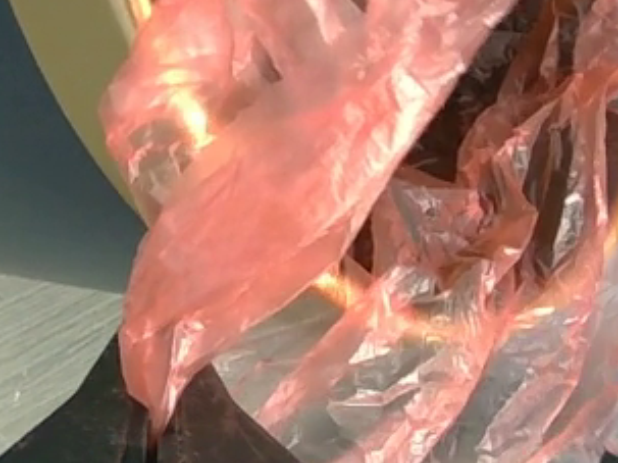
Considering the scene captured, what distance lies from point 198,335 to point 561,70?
0.157m

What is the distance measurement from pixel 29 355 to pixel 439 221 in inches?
10.61

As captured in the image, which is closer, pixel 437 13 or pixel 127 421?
pixel 127 421

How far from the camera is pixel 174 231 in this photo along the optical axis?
4.57 inches

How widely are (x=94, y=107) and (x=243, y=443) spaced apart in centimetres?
6.4

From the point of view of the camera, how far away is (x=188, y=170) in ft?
0.404

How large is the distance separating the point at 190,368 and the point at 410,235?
0.092 metres

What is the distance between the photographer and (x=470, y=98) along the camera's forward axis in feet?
0.770

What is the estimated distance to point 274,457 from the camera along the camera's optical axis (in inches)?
3.42

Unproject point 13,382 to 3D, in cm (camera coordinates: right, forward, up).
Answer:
(-14.0, 40.2, -7.2)

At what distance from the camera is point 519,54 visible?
0.240 metres

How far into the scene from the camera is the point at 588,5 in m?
0.243

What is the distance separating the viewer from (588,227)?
22.2cm

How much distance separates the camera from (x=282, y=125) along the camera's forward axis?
4.73 inches

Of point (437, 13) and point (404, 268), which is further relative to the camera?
point (404, 268)

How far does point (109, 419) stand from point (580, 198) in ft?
0.511

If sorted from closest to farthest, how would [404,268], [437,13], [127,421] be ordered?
[127,421] → [437,13] → [404,268]

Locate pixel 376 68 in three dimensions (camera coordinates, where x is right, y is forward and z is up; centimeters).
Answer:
(0.9, 12.3, 2.2)

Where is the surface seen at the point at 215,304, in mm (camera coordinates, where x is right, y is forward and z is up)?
(-12, 113, -9)

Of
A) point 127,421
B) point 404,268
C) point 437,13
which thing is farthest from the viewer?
point 404,268

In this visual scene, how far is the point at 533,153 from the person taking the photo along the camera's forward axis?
223mm
